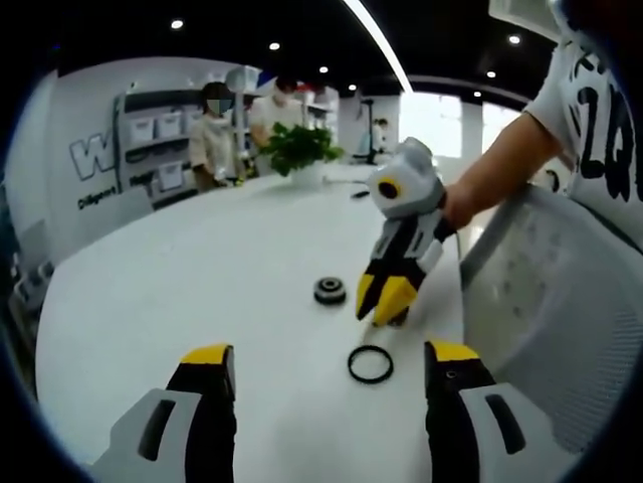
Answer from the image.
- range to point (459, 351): 3.3 inches
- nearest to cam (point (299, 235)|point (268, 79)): Point (299, 235)
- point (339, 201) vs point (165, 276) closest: Point (165, 276)
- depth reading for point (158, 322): 8.5 inches
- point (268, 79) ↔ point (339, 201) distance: 143.8 inches
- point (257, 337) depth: 8.5 inches
